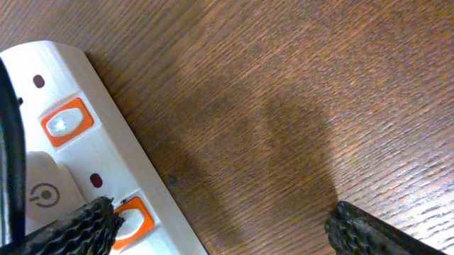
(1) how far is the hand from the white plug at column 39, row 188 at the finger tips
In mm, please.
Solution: ~69 mm
